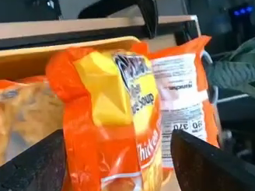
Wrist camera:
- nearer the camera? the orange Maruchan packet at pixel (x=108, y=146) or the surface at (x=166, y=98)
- That would be the orange Maruchan packet at pixel (x=108, y=146).
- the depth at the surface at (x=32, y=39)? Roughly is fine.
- Approximately 22 cm.
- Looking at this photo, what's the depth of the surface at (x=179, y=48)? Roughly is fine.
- Its depth is about 23 cm.
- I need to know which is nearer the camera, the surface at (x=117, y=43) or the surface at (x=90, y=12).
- The surface at (x=117, y=43) is closest.
